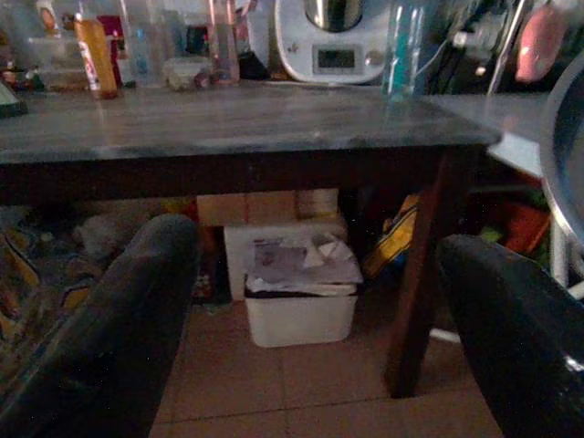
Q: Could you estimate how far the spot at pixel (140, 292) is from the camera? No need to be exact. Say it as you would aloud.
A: Sixty-eight millimetres.
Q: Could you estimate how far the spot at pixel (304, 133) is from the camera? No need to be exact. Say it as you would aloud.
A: Five hundred fifty-six millimetres.
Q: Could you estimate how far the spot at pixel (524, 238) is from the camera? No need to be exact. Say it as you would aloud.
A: One thousand eighty-nine millimetres.
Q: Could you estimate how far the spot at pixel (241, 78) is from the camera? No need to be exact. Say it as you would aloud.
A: One thousand fifteen millimetres.
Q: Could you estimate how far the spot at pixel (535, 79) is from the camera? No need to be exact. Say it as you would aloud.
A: Eight hundred nineteen millimetres.
